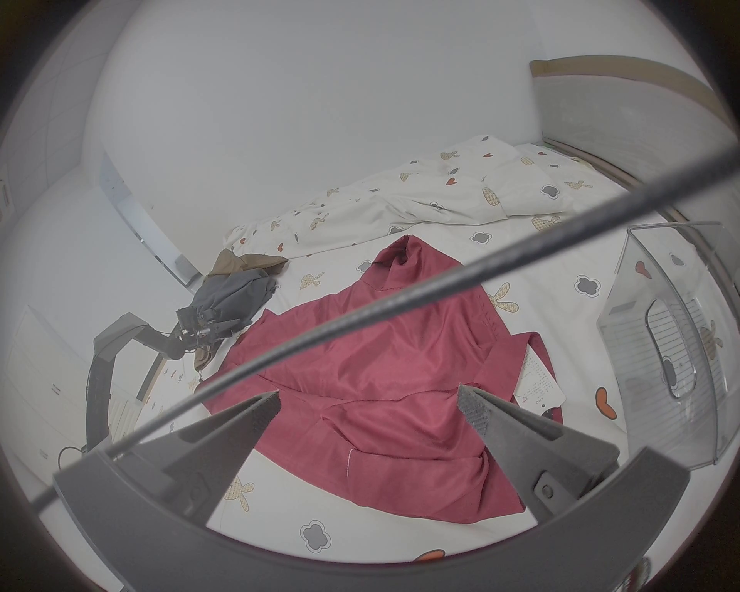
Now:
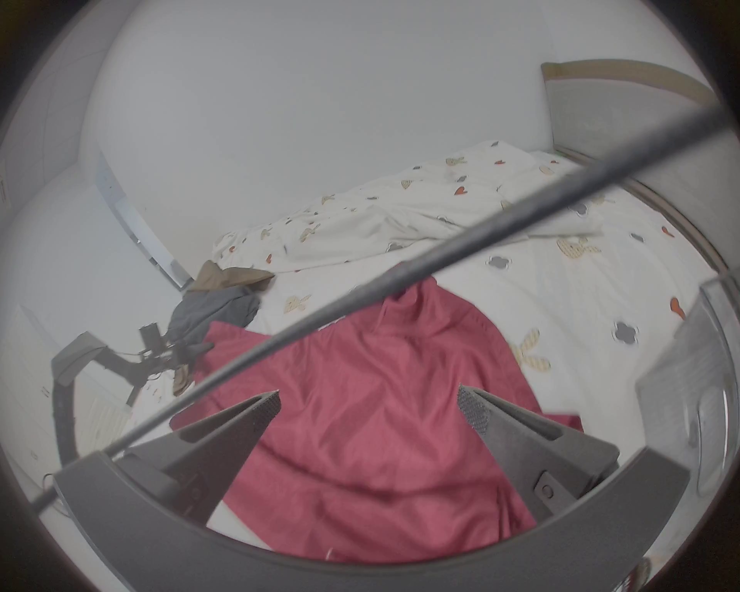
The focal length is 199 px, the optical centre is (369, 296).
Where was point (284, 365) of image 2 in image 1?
[308, 322]
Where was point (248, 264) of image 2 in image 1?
[261, 252]
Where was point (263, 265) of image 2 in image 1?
[275, 253]
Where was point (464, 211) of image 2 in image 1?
[454, 197]
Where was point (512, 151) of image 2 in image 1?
[499, 144]
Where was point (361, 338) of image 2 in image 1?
[373, 295]
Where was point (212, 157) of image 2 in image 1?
[221, 154]
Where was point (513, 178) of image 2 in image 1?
[496, 169]
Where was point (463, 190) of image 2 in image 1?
[453, 180]
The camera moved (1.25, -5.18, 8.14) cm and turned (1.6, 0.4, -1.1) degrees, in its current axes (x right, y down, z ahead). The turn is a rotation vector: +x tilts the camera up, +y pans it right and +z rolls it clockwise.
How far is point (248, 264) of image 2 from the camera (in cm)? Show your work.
Same point in image 1: (261, 252)
Lens distortion: too large to triangulate
Estimated depth ~ 86.1 cm
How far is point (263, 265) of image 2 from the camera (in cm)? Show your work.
Same point in image 1: (275, 253)
Lens distortion: too large to triangulate
Estimated depth ~ 80.4 cm
